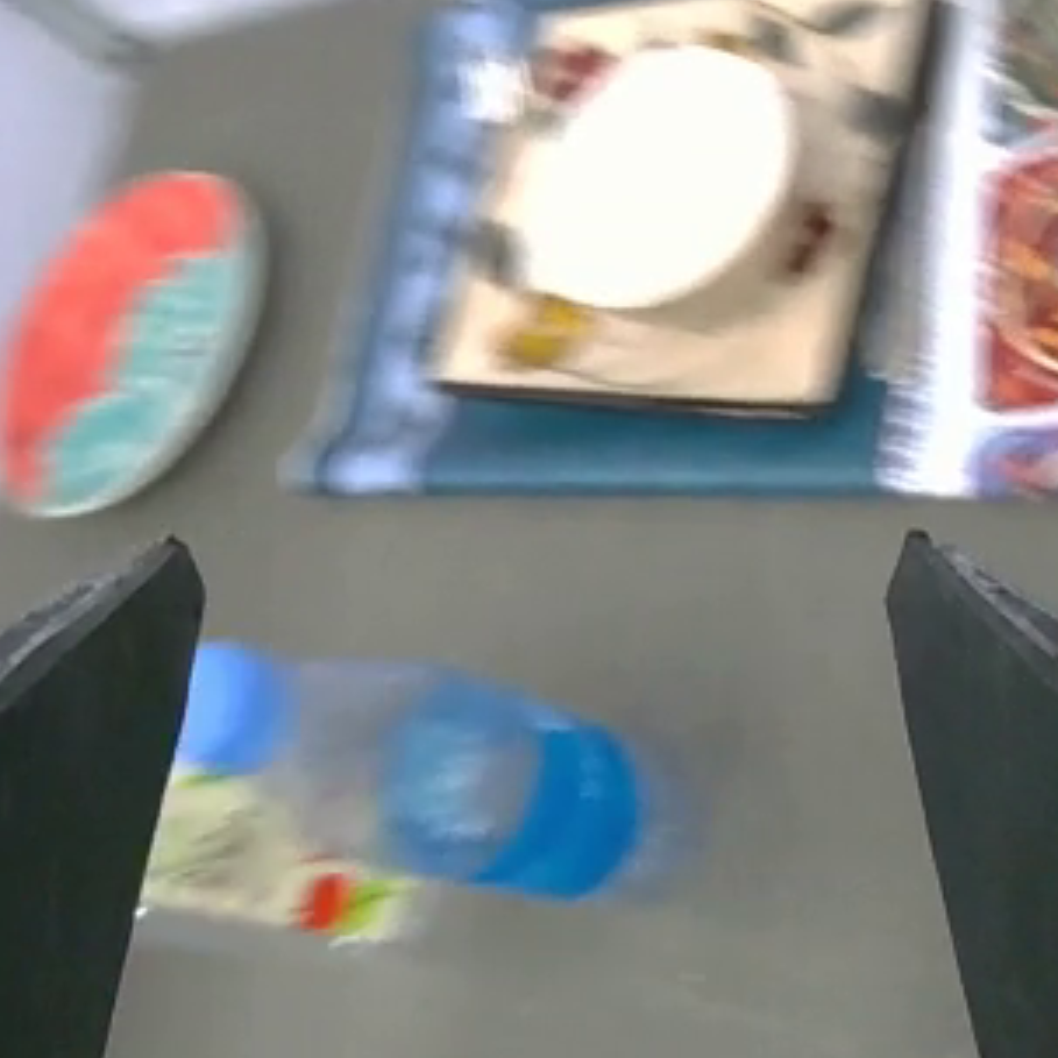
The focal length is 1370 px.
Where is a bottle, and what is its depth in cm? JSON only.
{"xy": [434, 773], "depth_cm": 40.0}
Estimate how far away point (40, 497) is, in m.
0.784
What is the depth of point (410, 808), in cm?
39.7
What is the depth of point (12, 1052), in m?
0.100
